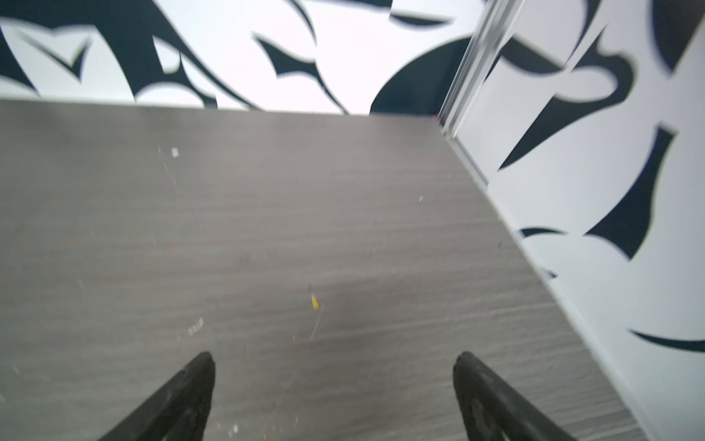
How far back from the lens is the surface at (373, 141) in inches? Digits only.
15.1
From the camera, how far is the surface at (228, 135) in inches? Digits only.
13.7
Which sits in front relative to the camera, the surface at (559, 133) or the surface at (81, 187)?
surface at (81, 187)
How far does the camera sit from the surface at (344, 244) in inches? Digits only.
10.1
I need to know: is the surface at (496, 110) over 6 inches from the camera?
Yes
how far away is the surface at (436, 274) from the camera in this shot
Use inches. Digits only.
9.8
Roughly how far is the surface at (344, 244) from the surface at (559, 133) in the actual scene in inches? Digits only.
11.8
